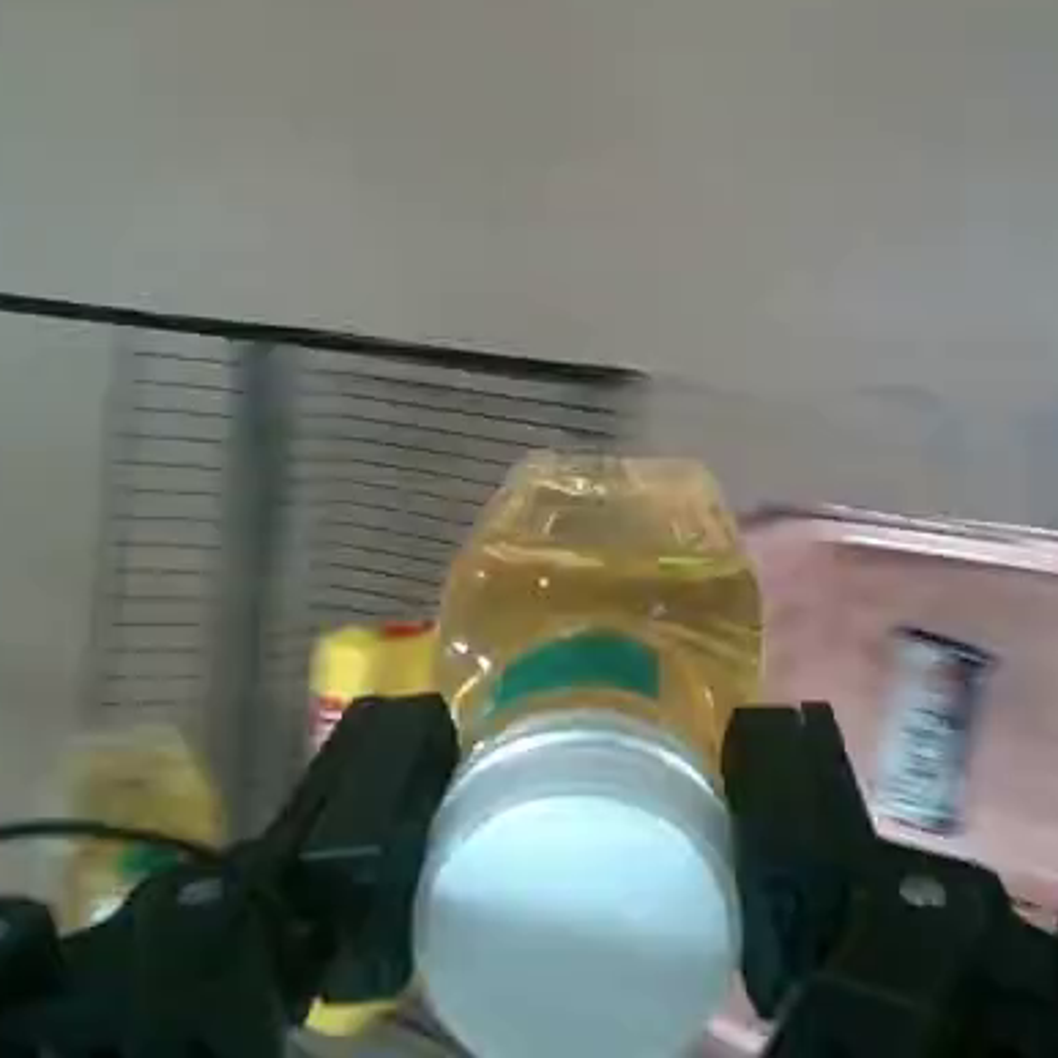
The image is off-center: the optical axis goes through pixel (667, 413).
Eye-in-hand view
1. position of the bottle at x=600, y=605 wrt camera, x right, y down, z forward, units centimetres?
[-1.1, 3.1, 17.1]
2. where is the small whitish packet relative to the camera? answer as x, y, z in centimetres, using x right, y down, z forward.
[12.9, 12.2, 49.5]
